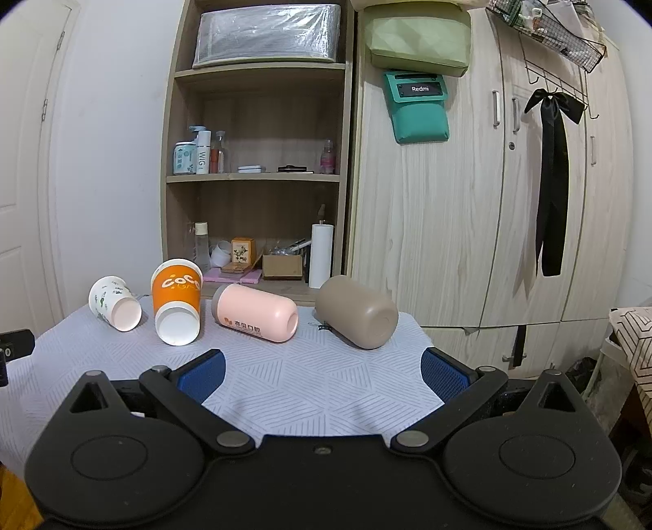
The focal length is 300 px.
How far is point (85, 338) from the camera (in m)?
0.333
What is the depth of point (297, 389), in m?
0.305
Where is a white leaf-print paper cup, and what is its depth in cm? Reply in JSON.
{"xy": [114, 304], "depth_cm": 34.3}
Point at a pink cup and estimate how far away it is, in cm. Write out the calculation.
Pixel: (255, 312)
Opposite edges: (211, 301), (297, 324)
Apparent size = √((297 − 211)² + (324 − 301)²) = 89 px
True size ≈ 12.3 cm
Depth = focal length × true size ÷ apparent size = 300 × 12.3 ÷ 89 = 41.5 cm
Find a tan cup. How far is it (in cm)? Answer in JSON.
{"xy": [357, 312], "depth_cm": 37.8}
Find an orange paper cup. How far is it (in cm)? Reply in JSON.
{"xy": [177, 302], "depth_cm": 34.9}
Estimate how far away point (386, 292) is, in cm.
73.6
